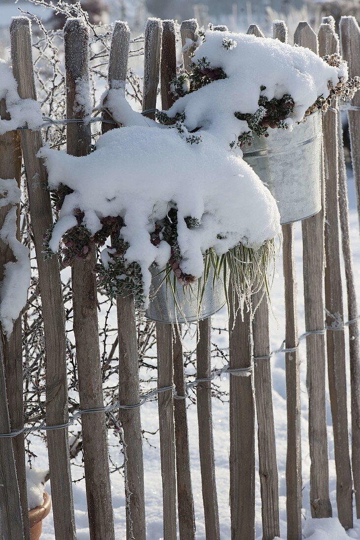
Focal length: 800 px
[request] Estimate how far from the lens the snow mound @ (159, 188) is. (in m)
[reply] 1.20 m
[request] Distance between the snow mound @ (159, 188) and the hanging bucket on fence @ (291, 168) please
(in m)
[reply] 0.29 m
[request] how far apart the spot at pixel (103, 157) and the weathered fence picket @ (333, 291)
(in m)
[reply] 0.75 m
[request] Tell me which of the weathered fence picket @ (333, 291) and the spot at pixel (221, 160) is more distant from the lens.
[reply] the weathered fence picket @ (333, 291)
